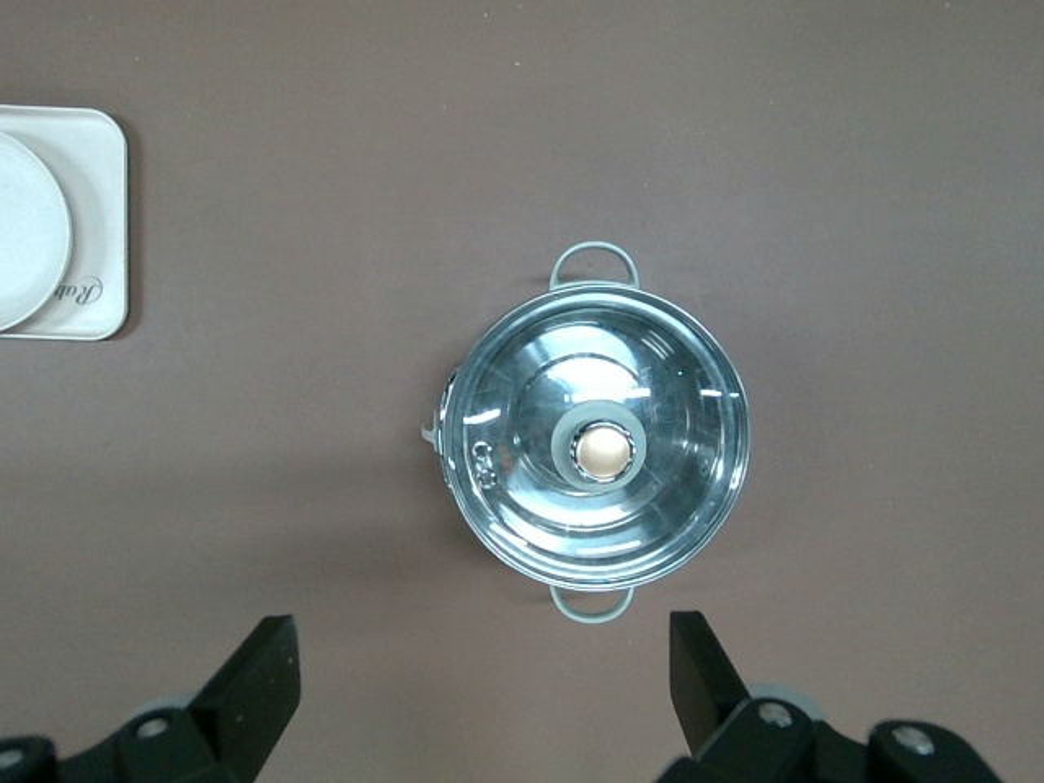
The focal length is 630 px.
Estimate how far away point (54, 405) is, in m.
0.623
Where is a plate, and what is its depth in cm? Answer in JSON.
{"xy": [35, 211], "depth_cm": 60.7}
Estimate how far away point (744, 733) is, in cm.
10.0
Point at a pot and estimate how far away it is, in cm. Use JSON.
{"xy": [589, 433], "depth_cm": 44.9}
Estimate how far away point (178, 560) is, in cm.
63.3
